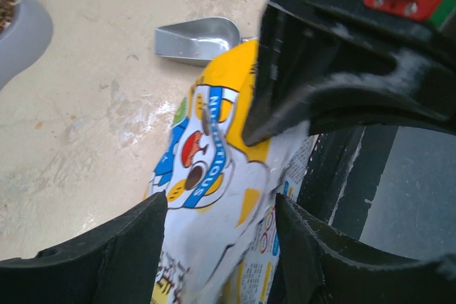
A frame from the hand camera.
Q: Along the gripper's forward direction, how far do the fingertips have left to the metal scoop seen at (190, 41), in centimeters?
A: 37.2 centimeters
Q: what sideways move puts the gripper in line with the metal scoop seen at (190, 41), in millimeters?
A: Left 67 millimeters
